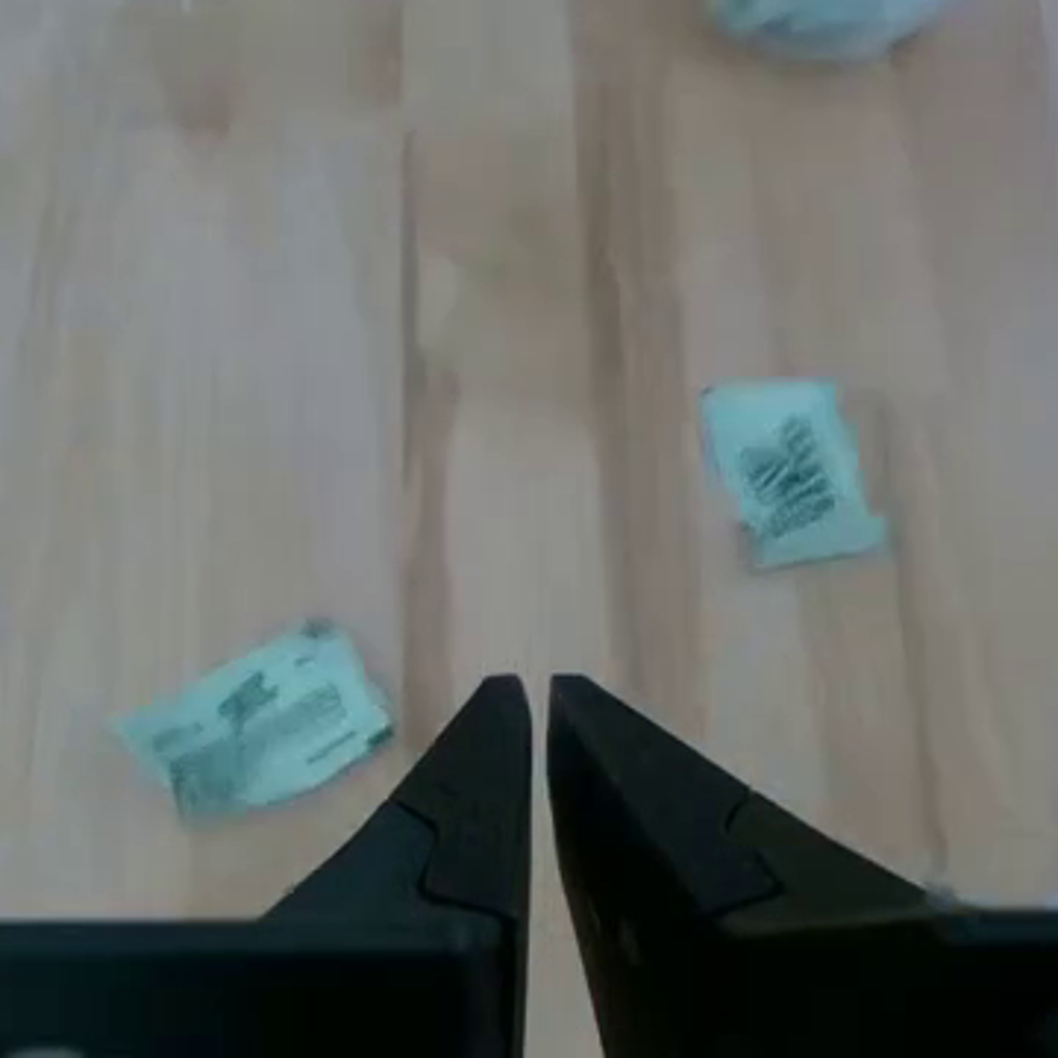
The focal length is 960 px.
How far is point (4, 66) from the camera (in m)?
0.26
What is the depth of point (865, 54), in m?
0.27
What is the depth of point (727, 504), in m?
0.23
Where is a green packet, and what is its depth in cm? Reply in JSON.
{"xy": [777, 436], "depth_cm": 23.2}
